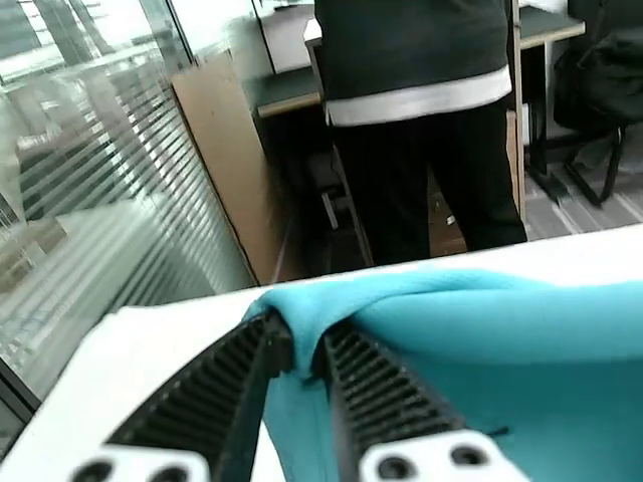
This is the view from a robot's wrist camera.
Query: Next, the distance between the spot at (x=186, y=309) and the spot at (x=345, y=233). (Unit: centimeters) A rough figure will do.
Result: 141 centimeters.
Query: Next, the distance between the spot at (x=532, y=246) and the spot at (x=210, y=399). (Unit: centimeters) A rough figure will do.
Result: 56 centimeters.
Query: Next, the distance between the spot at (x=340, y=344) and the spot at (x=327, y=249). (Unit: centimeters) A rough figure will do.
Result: 179 centimeters.
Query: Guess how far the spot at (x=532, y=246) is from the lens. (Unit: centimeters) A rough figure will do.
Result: 57 centimeters.
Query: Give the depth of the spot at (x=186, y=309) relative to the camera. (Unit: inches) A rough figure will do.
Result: 23 inches.
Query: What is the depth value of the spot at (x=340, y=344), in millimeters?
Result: 106 millimeters.
